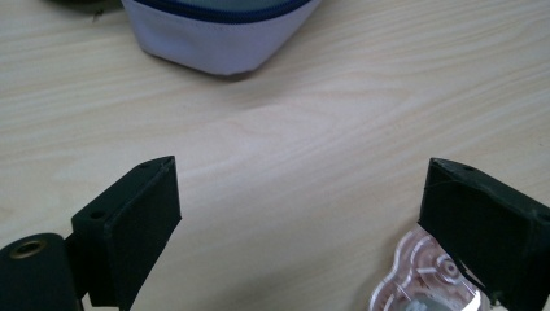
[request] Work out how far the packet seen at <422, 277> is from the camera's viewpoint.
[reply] 13 cm, roughly.
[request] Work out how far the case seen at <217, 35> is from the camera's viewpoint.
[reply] 15 cm, roughly.
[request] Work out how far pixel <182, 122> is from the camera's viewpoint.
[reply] 17 cm, roughly.
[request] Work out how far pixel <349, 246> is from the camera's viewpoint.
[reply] 14 cm, roughly.
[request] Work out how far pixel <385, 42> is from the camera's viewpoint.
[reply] 22 cm, roughly.
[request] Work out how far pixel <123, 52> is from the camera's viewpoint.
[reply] 20 cm, roughly.
